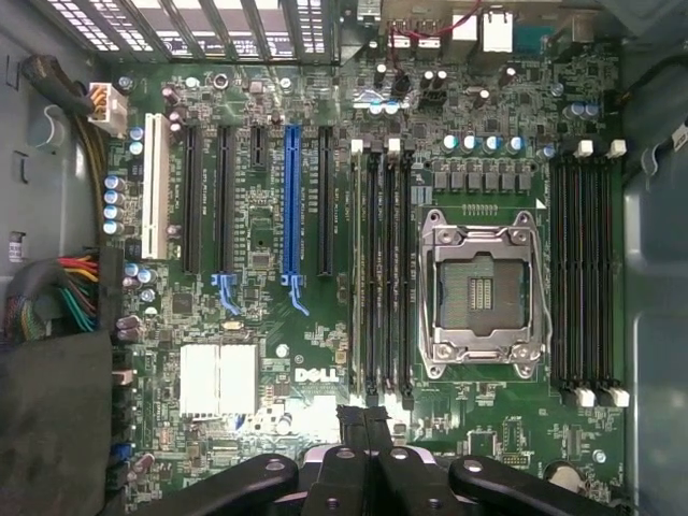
Question: Estimate how far the empty CPU socket located at (478, 292) lies from point (82, 369) in the physical scene.
Answer: ~8.7 inches

Question: What distance separates the empty CPU socket located at (478, 292) from the camera?
Answer: ~10.2 inches

Question: How far into the scene is point (54, 346), counting from the camera?
Answer: ~7.4 inches

Question: Which of point (270, 118) and point (51, 94) is the camera farther from?
Answer: point (270, 118)

Question: Let me know the depth of point (674, 246).
Answer: ~9.0 inches

Question: Looking at this photo, is point (82, 369) or point (143, 367) farther from where the picture was taken?
Answer: point (143, 367)

Question: Calculate the distance from point (143, 367) to point (674, 246).
Answer: ~12.3 inches

